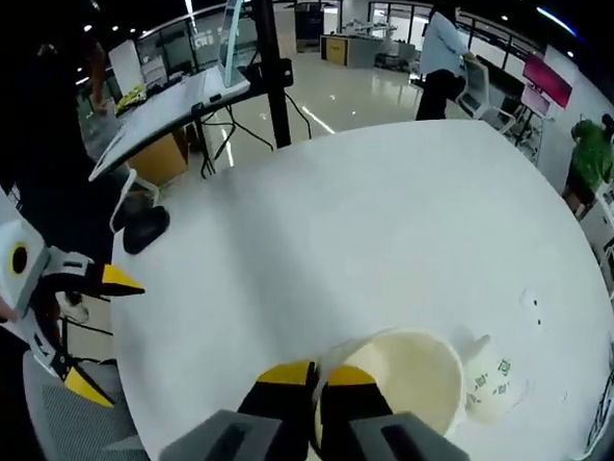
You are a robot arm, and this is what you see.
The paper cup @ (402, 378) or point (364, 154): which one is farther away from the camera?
Point (364, 154).
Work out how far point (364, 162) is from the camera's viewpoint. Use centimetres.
Roughly 35.0 centimetres.
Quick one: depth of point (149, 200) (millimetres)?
Roughly 800 millimetres.
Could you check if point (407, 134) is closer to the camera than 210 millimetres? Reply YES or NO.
NO.
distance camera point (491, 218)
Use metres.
Roughly 0.272 metres.
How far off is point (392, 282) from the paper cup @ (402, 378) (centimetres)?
Roughly 13.0 centimetres.
